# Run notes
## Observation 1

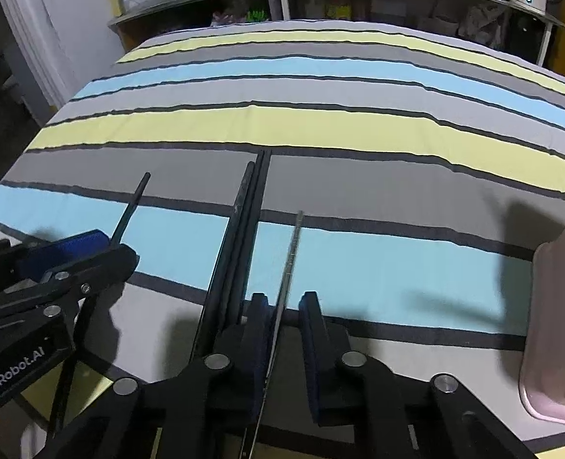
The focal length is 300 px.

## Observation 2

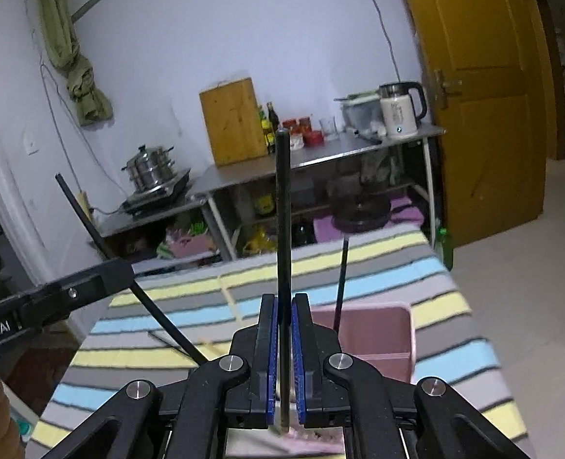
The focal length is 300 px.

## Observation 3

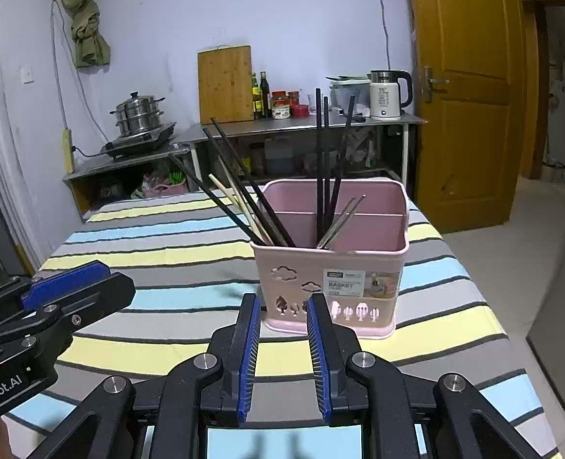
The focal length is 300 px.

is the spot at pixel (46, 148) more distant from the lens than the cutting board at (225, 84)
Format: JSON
{"value": false}

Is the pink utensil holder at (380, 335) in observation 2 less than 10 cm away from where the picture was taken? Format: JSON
{"value": false}

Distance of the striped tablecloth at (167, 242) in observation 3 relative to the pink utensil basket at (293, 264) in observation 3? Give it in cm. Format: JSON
{"value_cm": 32.5}

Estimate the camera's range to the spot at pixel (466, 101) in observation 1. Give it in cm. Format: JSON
{"value_cm": 20.4}

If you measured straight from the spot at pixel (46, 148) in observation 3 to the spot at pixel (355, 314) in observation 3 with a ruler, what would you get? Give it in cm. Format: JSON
{"value_cm": 154.4}

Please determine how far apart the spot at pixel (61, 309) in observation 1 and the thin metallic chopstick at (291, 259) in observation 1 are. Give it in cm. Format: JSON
{"value_cm": 10.1}

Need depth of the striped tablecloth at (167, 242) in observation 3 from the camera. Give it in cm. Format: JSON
{"value_cm": 51.5}

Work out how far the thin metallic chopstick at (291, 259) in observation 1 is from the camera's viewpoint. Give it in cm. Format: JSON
{"value_cm": 14.0}

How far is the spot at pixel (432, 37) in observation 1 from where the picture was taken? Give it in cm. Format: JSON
{"value_cm": 30.5}

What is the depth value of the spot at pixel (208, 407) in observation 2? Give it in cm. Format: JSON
{"value_cm": 6.0}

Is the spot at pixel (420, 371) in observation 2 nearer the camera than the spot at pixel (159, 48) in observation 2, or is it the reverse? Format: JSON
{"value": "spot at pixel (420, 371) in observation 2"}

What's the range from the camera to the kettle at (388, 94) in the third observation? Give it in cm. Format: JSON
{"value_cm": 118.0}

